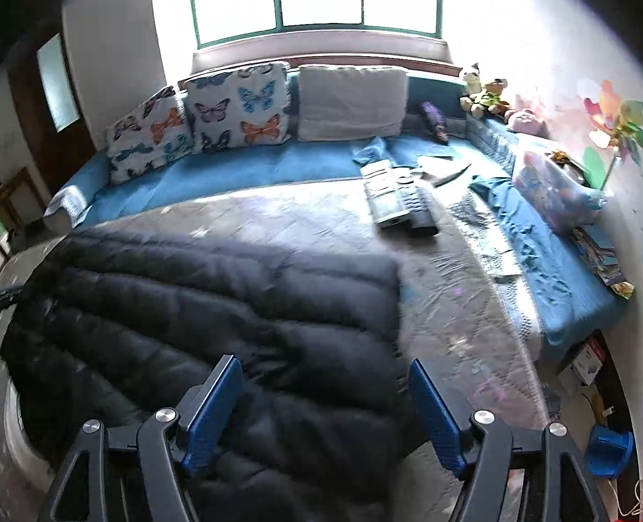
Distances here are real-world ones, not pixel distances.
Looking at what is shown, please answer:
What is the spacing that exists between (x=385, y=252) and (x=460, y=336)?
0.427 feet

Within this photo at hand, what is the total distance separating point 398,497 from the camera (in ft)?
0.460

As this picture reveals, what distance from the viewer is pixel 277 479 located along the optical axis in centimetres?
9.8

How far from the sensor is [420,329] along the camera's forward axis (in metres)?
0.246

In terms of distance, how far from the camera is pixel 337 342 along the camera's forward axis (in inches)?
5.78

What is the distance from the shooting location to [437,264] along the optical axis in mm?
299

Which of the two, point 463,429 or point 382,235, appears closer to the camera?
point 463,429

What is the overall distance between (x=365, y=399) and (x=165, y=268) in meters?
0.168

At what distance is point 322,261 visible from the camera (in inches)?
7.82

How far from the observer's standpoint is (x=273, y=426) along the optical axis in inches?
4.62

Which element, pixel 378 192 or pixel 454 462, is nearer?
pixel 454 462

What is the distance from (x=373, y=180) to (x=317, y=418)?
1.196 ft

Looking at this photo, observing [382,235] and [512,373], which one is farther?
[382,235]

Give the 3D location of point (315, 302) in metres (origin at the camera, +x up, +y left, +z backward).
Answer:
(-0.025, 0.003, -0.166)

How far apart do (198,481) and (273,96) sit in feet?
5.212

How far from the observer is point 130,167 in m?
1.361

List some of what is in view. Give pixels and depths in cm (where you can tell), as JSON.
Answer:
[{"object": "pinwheel", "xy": [618, 124]}, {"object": "jacket", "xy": [215, 316], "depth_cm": 15.9}]

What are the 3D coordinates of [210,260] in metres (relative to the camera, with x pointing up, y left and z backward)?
(0.001, 0.082, -0.193)
